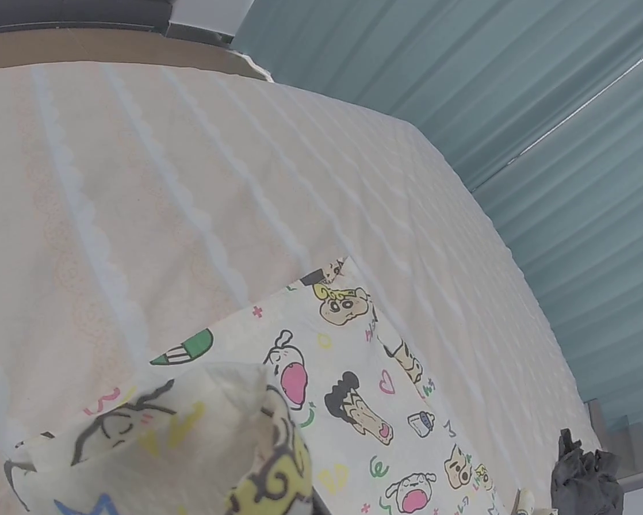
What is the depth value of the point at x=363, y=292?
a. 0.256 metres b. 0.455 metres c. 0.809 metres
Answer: a. 0.256 metres
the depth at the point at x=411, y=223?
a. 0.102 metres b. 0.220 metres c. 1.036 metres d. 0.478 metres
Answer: d. 0.478 metres
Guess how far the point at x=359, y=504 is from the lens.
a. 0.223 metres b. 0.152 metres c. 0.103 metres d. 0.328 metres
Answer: b. 0.152 metres
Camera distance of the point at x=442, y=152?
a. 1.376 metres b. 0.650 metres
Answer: a. 1.376 metres
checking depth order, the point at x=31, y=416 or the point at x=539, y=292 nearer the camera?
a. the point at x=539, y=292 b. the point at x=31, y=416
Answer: b. the point at x=31, y=416
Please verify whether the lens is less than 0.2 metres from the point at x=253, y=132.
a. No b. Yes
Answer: a. No
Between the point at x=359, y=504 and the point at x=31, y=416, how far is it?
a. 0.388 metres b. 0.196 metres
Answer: b. 0.196 metres
